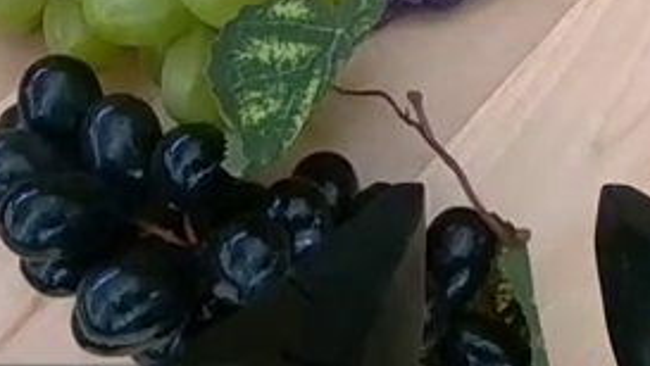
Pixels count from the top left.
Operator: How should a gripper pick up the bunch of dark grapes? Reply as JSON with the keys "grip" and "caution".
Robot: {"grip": "close gently around the middle of the bunch", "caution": "avoid squeezing hard or pulling single grapes off the stem"}
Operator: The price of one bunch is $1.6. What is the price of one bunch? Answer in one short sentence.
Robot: One bunch costs $1.6.
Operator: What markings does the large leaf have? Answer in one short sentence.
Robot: It has pale yellow-green patches on a darker green surface.
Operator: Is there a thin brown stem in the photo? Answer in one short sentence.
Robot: Yes, a thin brown stem is visible.
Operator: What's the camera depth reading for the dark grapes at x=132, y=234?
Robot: 0.188 m.
